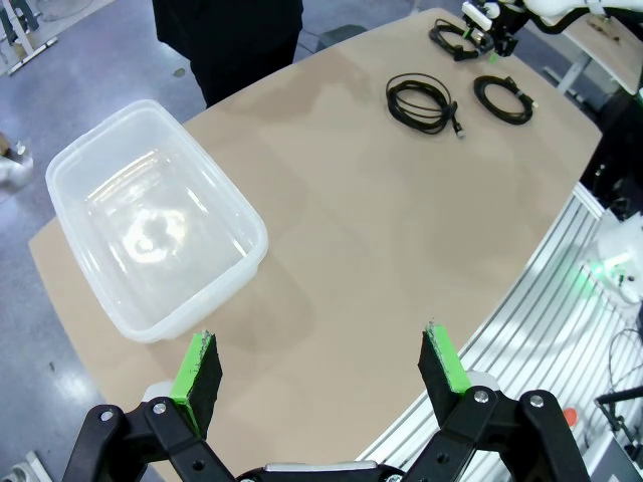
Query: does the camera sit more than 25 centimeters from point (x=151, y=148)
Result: yep
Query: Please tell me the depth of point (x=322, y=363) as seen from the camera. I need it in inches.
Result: around 18.4 inches
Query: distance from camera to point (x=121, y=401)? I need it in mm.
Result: around 415 millimeters
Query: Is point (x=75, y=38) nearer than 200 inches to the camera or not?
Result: yep
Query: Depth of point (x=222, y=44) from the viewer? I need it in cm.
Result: around 68.9 centimeters
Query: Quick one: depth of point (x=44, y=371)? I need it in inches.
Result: around 46.4 inches
